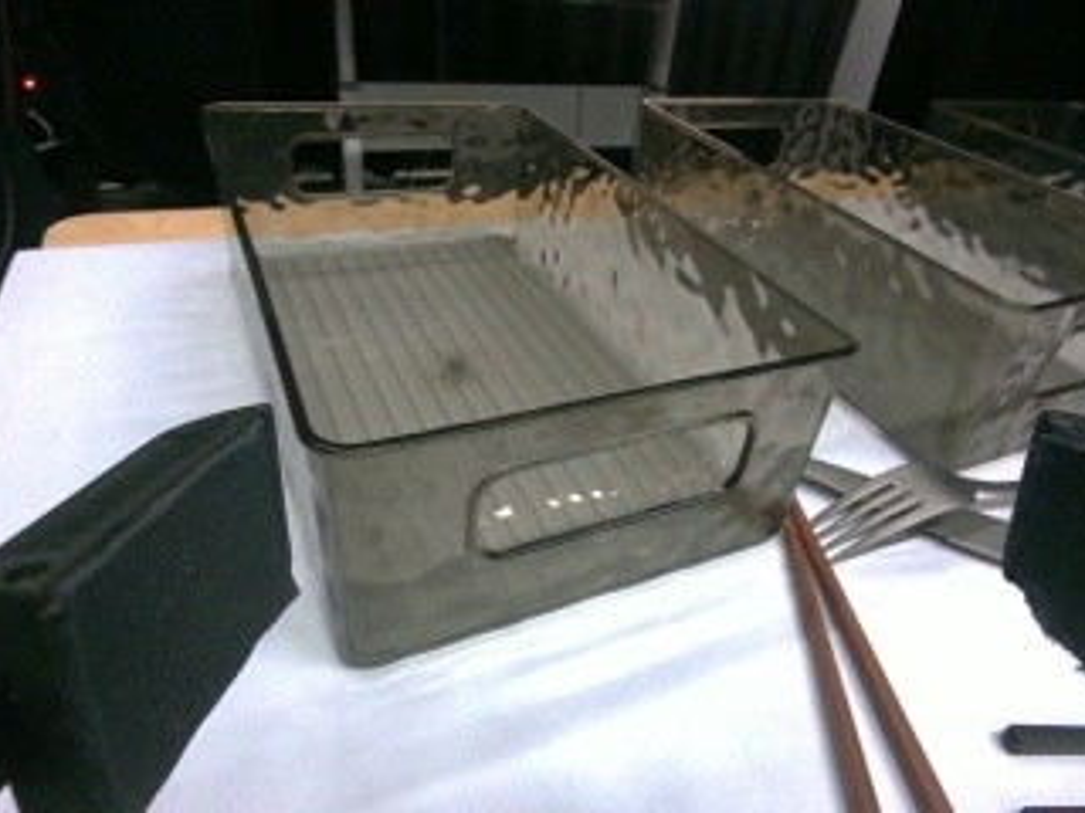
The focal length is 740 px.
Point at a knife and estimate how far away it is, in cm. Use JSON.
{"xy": [974, 533], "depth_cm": 26.0}
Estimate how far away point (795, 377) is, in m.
0.20
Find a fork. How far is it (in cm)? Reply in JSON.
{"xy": [906, 496], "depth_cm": 25.2}
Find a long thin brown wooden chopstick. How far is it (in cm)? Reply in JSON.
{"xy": [903, 740], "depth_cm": 19.1}
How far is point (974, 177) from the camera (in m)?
0.41
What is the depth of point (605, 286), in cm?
33.9
